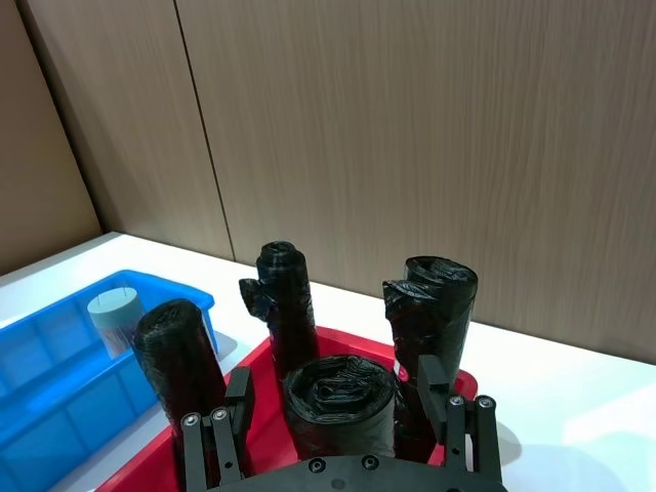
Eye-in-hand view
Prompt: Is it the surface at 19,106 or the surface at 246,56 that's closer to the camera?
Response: The surface at 246,56.

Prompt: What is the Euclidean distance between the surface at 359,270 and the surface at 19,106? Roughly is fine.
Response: 71 cm.

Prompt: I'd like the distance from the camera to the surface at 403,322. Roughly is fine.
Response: 26 cm.

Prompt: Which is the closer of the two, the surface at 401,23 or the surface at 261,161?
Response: The surface at 401,23.

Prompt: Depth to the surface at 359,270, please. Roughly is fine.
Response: 54 cm.

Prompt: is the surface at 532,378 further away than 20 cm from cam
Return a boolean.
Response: True

